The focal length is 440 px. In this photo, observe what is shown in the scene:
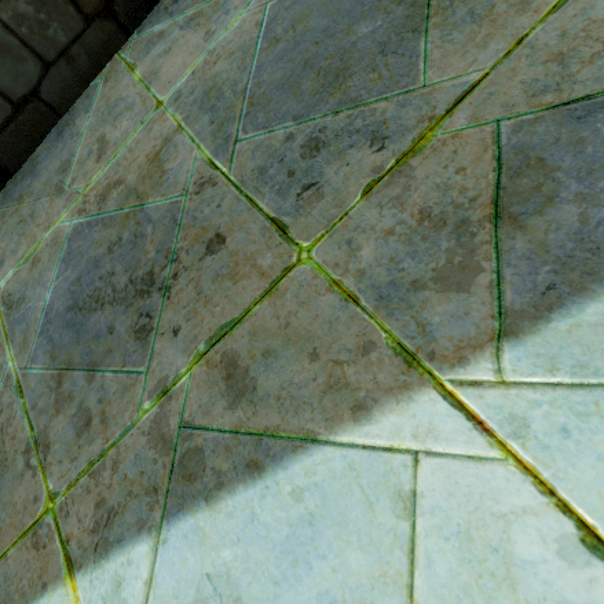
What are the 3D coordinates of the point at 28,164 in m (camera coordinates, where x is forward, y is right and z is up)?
(2.41, -1.52, 0.75)

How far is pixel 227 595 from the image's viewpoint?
100cm

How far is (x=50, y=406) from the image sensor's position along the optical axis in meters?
1.55

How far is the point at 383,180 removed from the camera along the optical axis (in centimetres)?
130

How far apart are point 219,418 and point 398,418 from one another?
50 cm

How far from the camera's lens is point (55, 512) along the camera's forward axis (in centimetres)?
134

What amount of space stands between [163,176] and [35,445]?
1.14 metres

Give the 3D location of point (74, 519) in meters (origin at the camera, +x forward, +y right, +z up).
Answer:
(1.29, -0.72, -0.69)

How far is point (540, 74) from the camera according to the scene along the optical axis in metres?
1.22

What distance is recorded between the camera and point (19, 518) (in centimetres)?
140

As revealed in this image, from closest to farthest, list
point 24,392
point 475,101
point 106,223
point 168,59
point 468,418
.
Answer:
point 468,418
point 475,101
point 24,392
point 106,223
point 168,59

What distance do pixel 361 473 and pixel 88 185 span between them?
5.89 ft

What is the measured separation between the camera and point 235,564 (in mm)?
1021

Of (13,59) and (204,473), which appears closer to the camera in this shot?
(204,473)

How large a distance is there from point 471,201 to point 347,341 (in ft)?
1.52

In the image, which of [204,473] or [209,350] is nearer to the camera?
[204,473]

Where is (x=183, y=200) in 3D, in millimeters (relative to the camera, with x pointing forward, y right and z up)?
(1674, -452, 377)

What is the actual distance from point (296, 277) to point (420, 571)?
0.80 m

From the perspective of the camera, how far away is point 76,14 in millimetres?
2224

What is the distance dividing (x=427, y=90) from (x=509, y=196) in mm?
455

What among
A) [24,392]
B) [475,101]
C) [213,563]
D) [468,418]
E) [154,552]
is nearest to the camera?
[468,418]

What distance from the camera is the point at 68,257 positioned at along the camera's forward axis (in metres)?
1.88

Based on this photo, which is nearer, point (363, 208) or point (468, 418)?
point (468, 418)
